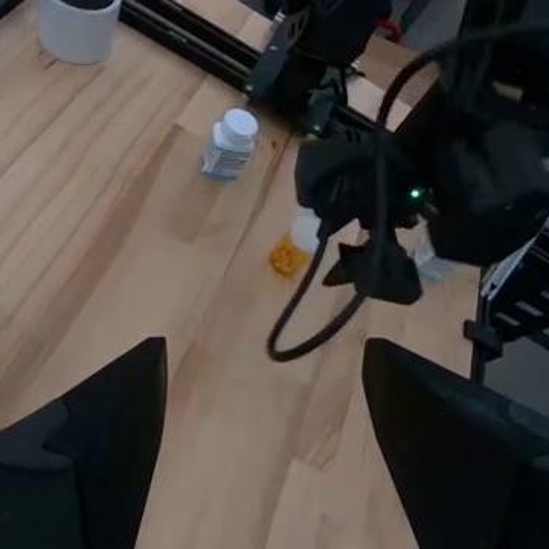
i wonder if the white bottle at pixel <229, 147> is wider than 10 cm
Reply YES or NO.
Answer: NO
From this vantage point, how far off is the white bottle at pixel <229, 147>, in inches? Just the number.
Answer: 22.0
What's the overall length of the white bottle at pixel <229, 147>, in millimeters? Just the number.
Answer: 87
